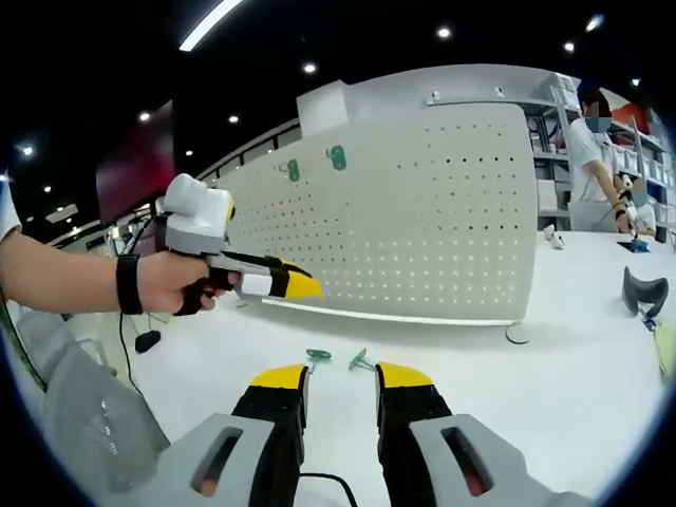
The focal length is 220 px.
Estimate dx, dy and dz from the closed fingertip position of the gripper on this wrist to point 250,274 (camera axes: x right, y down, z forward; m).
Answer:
(-0.101, -0.043, 0.081)

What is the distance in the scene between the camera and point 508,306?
0.994 feet

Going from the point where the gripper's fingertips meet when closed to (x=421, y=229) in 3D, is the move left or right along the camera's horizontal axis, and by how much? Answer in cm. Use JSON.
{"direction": "right", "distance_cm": 11.7}

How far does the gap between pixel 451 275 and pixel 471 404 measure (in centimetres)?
20.9

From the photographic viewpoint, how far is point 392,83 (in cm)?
213.8

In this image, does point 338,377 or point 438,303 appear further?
point 438,303

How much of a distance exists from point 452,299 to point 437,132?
27.6 centimetres

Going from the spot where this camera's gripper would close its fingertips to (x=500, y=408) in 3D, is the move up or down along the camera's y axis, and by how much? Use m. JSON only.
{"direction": "down", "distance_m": 0.122}

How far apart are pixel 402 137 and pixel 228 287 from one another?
31.8 cm

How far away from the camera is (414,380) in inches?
3.33

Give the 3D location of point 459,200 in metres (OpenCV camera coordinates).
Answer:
(0.178, -0.092, 0.294)

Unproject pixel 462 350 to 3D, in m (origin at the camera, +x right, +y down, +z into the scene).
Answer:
(0.189, 0.139, 0.294)

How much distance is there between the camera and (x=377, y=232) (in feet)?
1.238

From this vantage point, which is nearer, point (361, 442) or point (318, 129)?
point (361, 442)

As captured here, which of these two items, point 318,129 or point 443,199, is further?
point 318,129

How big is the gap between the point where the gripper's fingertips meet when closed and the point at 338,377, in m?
0.209

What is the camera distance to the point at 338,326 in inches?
17.18

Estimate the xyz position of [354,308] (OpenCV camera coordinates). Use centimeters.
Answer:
(2.6, 9.9, 45.8)

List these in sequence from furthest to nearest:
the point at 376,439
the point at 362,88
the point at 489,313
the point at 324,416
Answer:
1. the point at 362,88
2. the point at 489,313
3. the point at 324,416
4. the point at 376,439

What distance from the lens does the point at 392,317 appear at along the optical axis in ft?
1.405

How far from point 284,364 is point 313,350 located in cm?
6.0

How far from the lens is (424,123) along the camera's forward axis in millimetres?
275

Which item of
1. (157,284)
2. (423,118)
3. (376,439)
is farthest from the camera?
(423,118)

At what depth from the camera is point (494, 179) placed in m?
0.256

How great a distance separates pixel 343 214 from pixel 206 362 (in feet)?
1.314

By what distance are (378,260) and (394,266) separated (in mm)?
31

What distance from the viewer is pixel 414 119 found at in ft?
0.917
